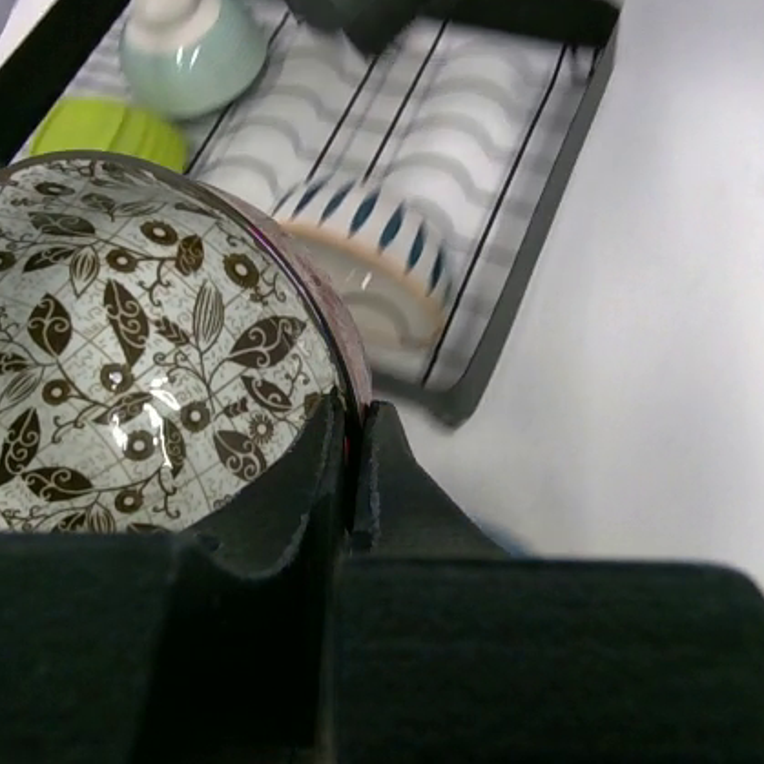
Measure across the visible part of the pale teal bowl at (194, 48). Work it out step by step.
True span ≈ 9.4 cm
Edge pixels: (127, 21), (253, 80)
Span in pixels = √((253 − 127)² + (80 − 21)²) = 139 px
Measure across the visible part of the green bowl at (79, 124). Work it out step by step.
True span ≈ 9.2 cm
Edge pixels: (42, 122), (185, 140)
Span in pixels = √((185 − 42)² + (140 − 122)²) = 144 px
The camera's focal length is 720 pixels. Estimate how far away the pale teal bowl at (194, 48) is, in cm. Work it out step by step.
Distance from the camera = focal length × true span ÷ span in pixels = 720 × 9.4 ÷ 139 = 48.7 cm
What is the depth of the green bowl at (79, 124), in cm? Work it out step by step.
Distance from the camera = focal length × true span ÷ span in pixels = 720 × 9.2 ÷ 144 = 46.0 cm
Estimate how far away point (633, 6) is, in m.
0.522
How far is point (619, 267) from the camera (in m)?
0.432
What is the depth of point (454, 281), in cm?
42.9
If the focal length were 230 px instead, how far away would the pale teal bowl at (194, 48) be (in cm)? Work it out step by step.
Distance from the camera = focal length × true span ÷ span in pixels = 230 × 9.4 ÷ 139 = 15.6 cm
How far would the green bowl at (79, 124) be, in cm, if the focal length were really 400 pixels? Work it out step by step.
Distance from the camera = focal length × true span ÷ span in pixels = 400 × 9.2 ÷ 144 = 25.6 cm
